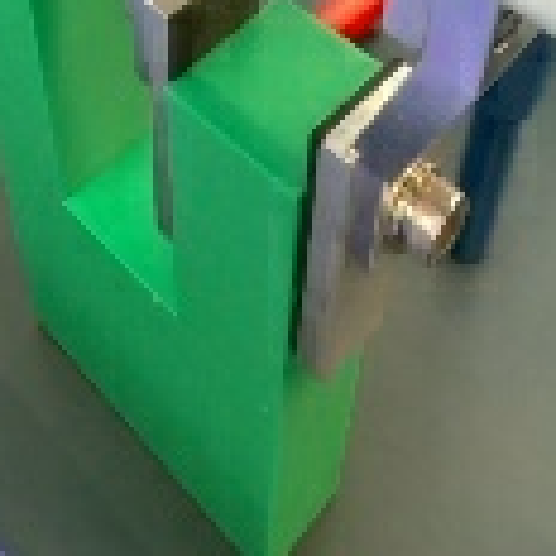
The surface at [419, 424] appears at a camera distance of 22.0 cm.
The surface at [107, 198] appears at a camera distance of 18.9 cm.
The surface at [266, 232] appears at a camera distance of 13.2 cm.
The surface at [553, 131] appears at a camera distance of 29.6 cm.
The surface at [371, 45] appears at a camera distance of 32.0 cm.
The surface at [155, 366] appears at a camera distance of 18.7 cm.
